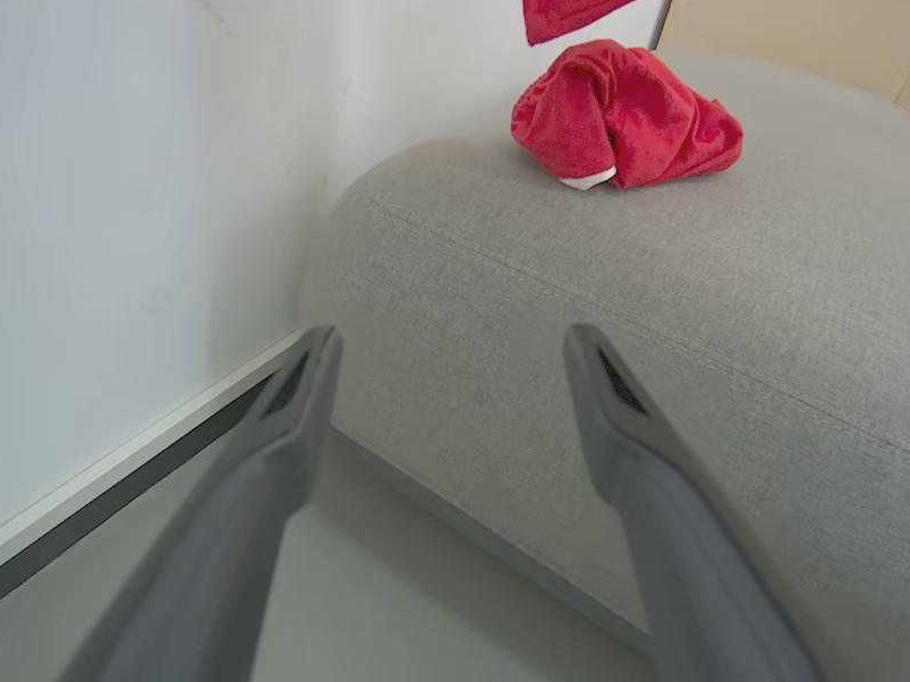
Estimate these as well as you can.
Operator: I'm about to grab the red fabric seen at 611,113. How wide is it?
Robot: 0.097 m
